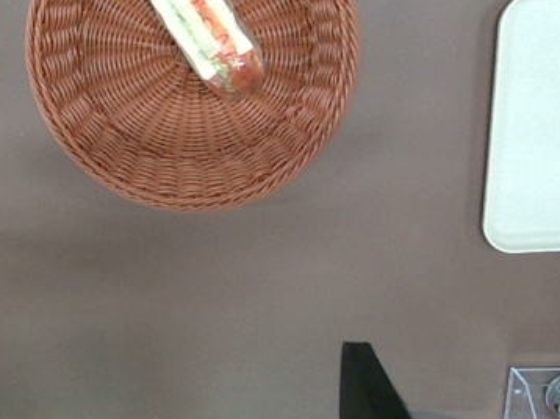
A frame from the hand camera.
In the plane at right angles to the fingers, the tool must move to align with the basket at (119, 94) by 7.4 cm left and 4.1 cm up.
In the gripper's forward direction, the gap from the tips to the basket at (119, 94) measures 43.4 cm.
